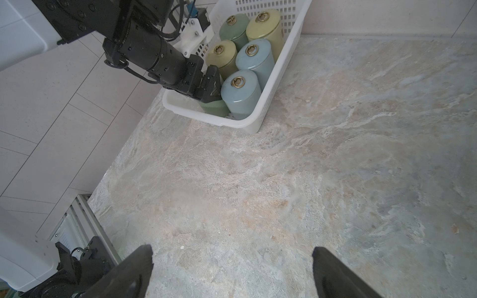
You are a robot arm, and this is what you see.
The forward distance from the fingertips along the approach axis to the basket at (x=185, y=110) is 0.314m.
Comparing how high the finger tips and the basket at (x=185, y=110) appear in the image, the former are lower.
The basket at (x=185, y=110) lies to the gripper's left.
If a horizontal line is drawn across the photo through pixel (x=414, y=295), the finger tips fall above it.
